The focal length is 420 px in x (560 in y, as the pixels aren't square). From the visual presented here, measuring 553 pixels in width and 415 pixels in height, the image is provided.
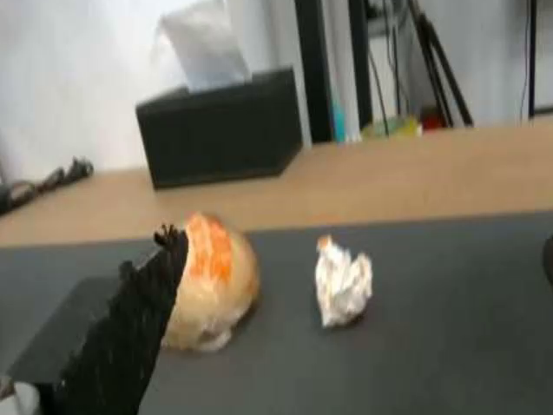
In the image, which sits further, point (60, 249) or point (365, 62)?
point (365, 62)

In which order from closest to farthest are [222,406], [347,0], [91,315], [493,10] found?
[91,315], [222,406], [347,0], [493,10]

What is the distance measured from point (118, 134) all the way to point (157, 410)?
0.612 meters

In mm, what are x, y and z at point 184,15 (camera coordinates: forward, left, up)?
(577, 115, 185)

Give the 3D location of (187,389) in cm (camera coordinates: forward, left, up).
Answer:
(27.6, 5.7, -8.8)

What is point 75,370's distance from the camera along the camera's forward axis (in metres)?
0.079

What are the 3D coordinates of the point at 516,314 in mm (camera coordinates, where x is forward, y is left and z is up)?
(251, -154, -51)

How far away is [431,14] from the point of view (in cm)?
257.8

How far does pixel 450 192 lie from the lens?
0.425m

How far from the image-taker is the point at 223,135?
589 mm

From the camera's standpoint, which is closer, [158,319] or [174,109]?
[158,319]

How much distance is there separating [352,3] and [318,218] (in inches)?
36.40

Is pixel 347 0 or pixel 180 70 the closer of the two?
pixel 180 70

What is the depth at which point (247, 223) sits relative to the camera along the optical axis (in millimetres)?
474

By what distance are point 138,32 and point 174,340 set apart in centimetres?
54.6

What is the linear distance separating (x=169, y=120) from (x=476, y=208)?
1.358 feet

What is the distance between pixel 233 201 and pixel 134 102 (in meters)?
0.331

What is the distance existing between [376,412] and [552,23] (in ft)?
9.183

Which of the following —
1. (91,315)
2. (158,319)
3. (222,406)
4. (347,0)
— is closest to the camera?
(91,315)

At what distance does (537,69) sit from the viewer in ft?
8.033

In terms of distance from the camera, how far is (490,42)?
249.2 cm

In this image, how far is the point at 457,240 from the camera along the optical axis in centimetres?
34.1

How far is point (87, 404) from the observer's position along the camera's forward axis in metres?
0.081
